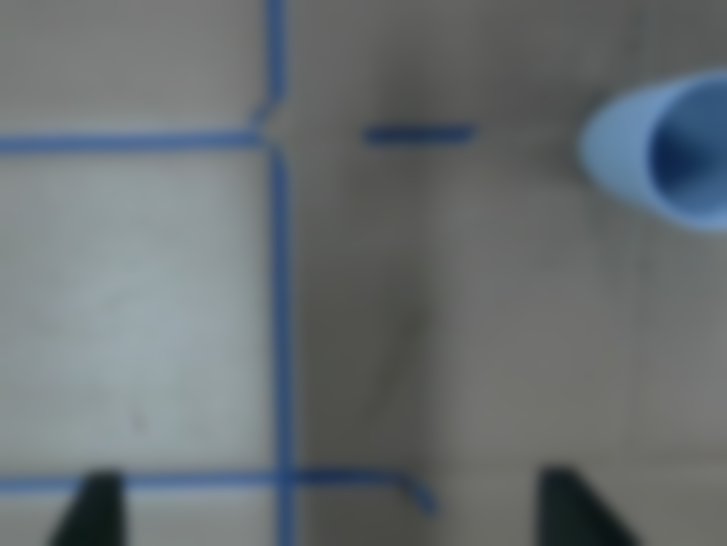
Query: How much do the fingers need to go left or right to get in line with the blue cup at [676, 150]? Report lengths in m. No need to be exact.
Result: Right 0.24 m.
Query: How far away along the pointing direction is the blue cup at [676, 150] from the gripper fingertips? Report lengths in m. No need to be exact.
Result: About 0.28 m.
